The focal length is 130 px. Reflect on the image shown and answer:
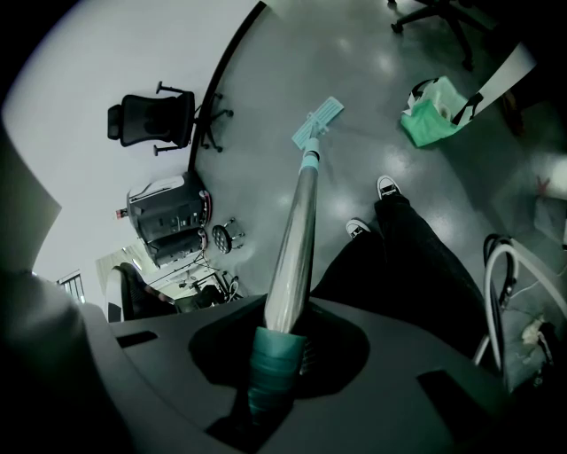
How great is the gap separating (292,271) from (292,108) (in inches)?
40.46

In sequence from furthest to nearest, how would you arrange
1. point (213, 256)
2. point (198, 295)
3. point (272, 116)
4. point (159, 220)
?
1. point (213, 256)
2. point (198, 295)
3. point (159, 220)
4. point (272, 116)

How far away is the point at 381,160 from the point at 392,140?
119 mm

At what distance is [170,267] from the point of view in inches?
76.24

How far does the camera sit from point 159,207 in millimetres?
1244

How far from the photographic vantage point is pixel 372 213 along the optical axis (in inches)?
25.38

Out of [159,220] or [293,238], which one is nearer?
[293,238]

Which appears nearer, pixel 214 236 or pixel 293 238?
pixel 293 238

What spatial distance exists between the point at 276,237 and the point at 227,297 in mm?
1613

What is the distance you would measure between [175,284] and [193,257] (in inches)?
29.10

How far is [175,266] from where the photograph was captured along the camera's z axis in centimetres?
200.3

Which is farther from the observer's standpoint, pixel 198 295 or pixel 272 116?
pixel 198 295

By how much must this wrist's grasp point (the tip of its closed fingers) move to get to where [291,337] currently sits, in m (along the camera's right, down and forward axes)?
(0.012, 0.013, -0.040)

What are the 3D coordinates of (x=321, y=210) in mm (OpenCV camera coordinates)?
(238, -105, 819)

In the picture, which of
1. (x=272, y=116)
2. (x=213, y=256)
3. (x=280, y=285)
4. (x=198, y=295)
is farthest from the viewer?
(x=213, y=256)

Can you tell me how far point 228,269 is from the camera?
81.38 inches

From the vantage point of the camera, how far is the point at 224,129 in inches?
44.87

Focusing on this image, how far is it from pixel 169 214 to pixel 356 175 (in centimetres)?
191.0

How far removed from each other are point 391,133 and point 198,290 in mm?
3460

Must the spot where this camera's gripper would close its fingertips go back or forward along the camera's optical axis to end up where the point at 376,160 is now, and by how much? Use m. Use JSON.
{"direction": "forward", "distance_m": 0.450}

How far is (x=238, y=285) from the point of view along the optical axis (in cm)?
201.8

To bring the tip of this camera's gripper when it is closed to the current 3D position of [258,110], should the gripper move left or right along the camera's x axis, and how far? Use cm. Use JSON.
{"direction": "left", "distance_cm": 19.3}

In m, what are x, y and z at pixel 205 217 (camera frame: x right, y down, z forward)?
(-1.125, -0.138, 1.762)

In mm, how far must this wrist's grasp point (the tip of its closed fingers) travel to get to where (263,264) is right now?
1348

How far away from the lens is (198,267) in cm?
243.2

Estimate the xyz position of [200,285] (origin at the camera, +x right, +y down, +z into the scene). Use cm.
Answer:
(-174.9, 124.3, 243.7)

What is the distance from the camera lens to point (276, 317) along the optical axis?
75 millimetres
